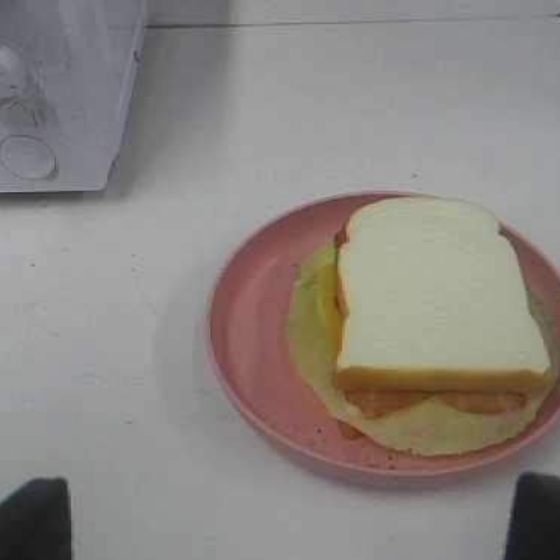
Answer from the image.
1. If you resized a life-size image of the sandwich to match the actual dimensions of the round button at (28, 158), would you be enlarging it?
No.
2. To grab the round button at (28, 158) from the side while staying clear of the sandwich, approach from its left or right side, camera's view?
Left.
3. In the camera view, does sliding the round button at (28, 158) away from the sandwich mean moving it left or right?
Left.
